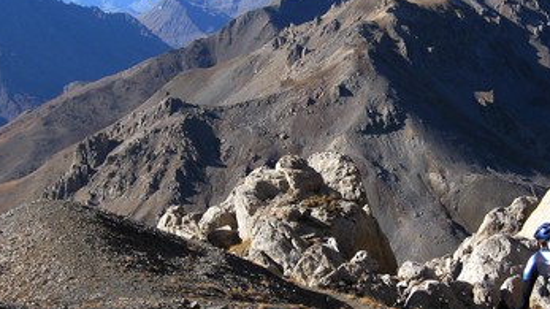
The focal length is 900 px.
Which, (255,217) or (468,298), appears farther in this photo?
(255,217)

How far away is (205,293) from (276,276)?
304 inches

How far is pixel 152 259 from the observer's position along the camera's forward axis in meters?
38.6

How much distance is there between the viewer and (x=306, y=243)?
163 feet

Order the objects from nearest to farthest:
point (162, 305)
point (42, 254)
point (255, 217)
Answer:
point (162, 305) → point (42, 254) → point (255, 217)

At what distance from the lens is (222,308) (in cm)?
2851

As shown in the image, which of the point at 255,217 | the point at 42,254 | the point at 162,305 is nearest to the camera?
the point at 162,305

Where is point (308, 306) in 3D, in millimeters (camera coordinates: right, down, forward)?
(1334, 6094, 35771)

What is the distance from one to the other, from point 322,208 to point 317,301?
15.8m

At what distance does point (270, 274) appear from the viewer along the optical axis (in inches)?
1622

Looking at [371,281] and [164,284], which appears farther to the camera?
[371,281]

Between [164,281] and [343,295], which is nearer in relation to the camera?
[164,281]

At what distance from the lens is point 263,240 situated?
49.5 meters

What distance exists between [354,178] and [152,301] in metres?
34.0

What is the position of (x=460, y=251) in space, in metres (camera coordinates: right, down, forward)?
(10.75, 5.62, 51.20)

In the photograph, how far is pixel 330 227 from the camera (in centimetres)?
5198

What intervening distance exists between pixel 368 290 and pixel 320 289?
2.29m

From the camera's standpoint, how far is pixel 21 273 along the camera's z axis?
36241 millimetres

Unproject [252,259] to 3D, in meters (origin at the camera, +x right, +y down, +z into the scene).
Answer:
(-1.17, 5.64, 48.46)

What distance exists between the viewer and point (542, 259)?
48.0 ft

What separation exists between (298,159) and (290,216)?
10.4 meters

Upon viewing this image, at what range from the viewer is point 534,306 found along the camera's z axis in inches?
1520

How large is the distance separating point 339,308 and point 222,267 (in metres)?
5.63
